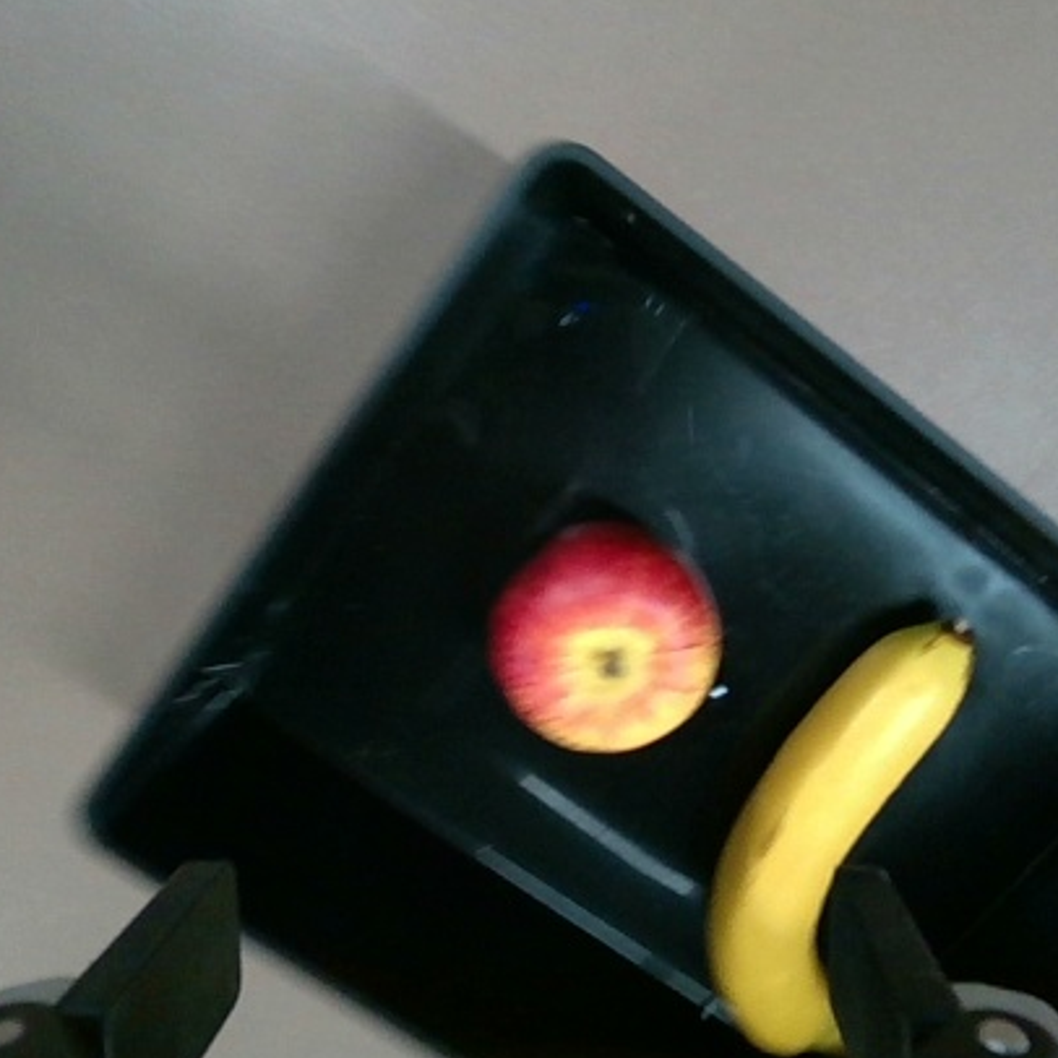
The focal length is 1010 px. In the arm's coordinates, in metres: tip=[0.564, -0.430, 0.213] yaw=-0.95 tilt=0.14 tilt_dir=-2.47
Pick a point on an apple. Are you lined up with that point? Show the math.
Apple: pixel (603, 624)
Spot straight below the gripper: (559, 636)
Gap right in the picture ≈ 0.013 m
Gap up in the picture ≈ 0.004 m
Picture right, in the arm's axes = (cos(yaw), sin(yaw)) = (cos(-0.95), sin(-0.95)) = (0.582, -0.813)
Picture up, in the arm's axes = (-sin(yaw), cos(yaw)) = (0.813, 0.582)
Move = gap right × picture right + gap up × picture up = 0.013 × (0.582, -0.813) + 0.004 × (0.813, 0.582) = (0.011, -0.008) m
New position = tip + move = (0.564, -0.430) + (0.011, -0.008) = (0.575, -0.438) m
Distance to move = √(0.011² + (-0.008)²) = 0.014 m
Lined up (within 0.02 m)? 0.014 < 0.02, so yes
